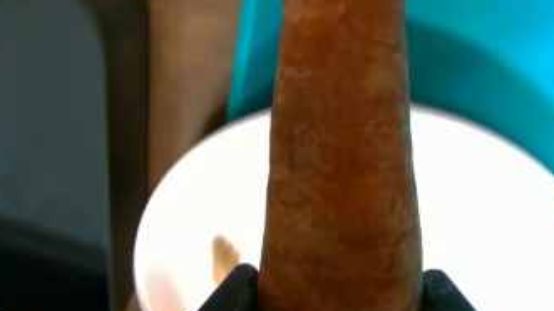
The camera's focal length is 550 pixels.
[request] Does the spot at 429,15 or the spot at 183,116 sit farther from the camera?
[reply] the spot at 183,116
[request] Guess how far the spot at 479,236 is from the lens. Measure in m.
[reply] approximately 0.208 m
[request] I need to know: is the spot at 208,239 nearer the camera than the spot at 548,244 is?
[reply] no
[request] Is the camera more than 0.04 m away from the spot at 352,164?
[reply] yes
[request] distance from camera to the spot at 228,219? Measure in m.
[reply] approximately 0.236 m
[request] Please give distance of the spot at 208,239 from the spot at 548,244. Measure in m.
[reply] approximately 0.139 m
